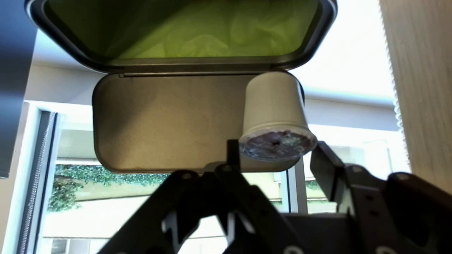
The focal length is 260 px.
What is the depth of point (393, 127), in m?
1.143
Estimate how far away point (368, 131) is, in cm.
112.5
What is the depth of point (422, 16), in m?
0.258
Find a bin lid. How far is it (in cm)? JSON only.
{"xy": [132, 36], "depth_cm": 28.2}
